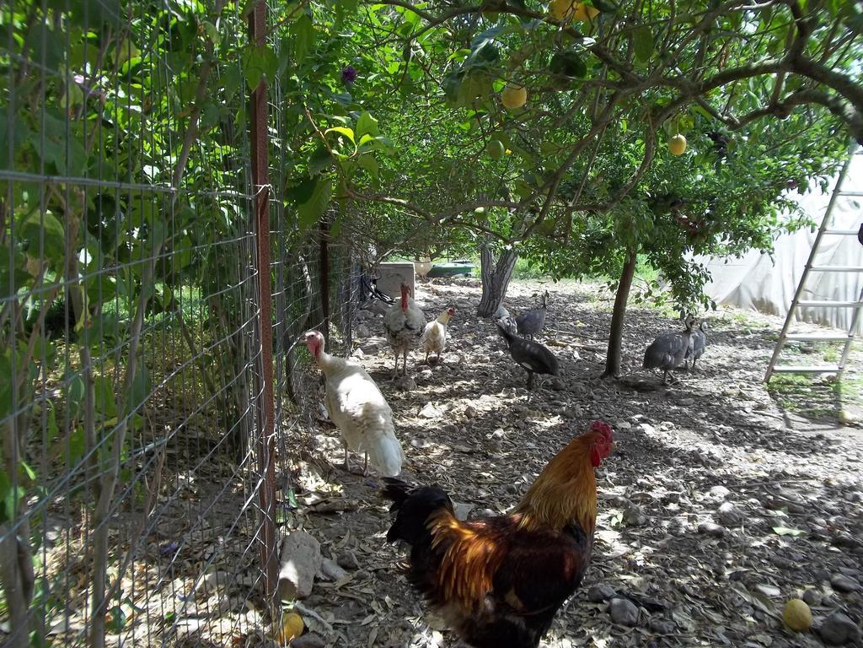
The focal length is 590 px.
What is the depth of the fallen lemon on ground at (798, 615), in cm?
298.6
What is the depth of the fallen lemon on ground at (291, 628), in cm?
273.8
